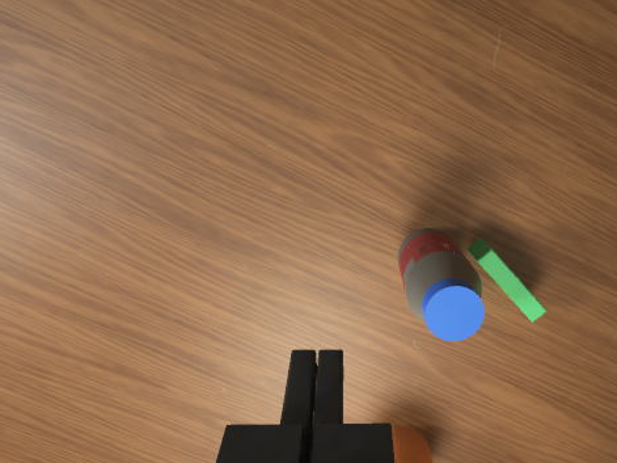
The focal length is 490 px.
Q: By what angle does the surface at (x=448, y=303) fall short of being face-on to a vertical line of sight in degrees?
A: 0°
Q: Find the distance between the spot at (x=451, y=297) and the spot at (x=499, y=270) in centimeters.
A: 8.7 cm
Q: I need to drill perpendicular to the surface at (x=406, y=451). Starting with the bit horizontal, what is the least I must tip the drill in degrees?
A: 1°
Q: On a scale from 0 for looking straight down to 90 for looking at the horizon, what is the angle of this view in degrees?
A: 14°
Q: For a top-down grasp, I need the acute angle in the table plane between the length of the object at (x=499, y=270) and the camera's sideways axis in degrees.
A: 45°
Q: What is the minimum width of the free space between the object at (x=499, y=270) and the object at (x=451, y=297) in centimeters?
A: 0.7 cm
